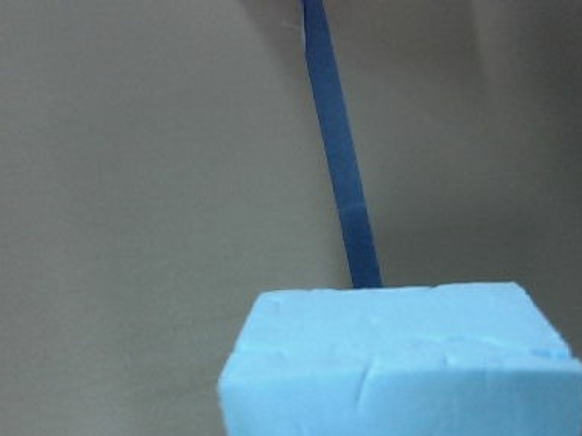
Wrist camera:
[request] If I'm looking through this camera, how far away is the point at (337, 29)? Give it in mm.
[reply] 243
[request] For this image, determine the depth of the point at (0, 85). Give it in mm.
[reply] 260
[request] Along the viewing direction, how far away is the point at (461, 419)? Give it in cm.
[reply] 11.5
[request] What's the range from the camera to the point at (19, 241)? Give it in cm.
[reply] 25.8
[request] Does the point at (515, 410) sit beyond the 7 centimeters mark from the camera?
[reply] Yep
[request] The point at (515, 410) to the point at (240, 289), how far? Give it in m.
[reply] 0.143
